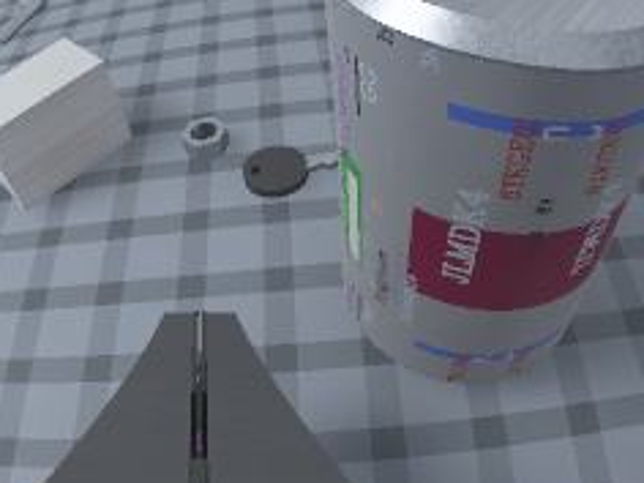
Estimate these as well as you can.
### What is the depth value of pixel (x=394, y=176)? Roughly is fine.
About 11 centimeters from the camera.

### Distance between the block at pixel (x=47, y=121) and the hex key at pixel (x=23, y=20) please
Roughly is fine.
Just about 17 centimeters.

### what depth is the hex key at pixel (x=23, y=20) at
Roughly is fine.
I'd say 32 centimeters.

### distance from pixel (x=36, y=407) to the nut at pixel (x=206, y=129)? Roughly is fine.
About 13 centimeters, straight-line.

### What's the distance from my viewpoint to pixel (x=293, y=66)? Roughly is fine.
That's 27 centimeters.

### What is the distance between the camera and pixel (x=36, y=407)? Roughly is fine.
I'd estimate 16 centimeters.

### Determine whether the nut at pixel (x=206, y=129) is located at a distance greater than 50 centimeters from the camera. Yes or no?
no

